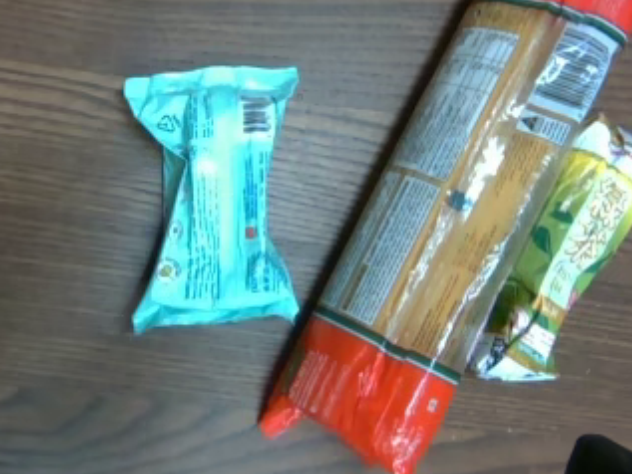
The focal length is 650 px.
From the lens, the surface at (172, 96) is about 0.303 metres away.
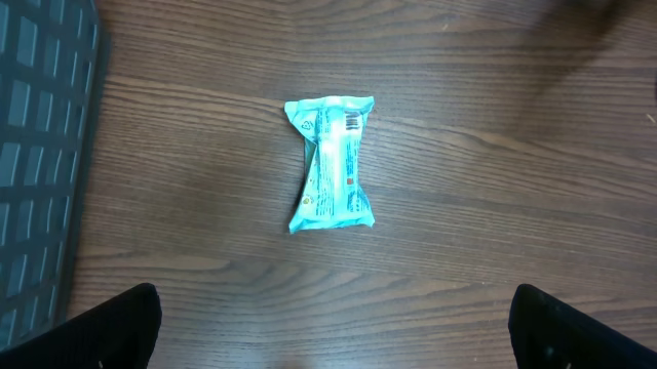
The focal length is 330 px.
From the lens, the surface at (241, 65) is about 0.325 metres away.
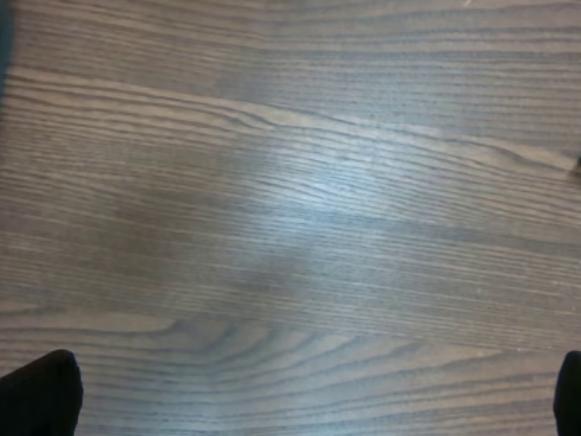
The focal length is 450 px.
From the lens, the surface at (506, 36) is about 0.345 metres away.
